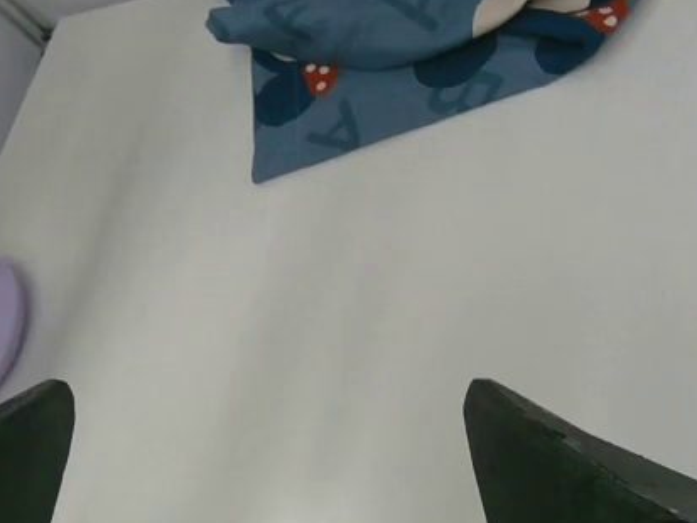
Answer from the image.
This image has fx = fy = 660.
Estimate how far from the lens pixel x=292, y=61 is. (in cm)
about 67.3 cm
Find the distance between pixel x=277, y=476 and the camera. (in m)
about 0.481 m
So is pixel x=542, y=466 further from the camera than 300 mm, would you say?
nope
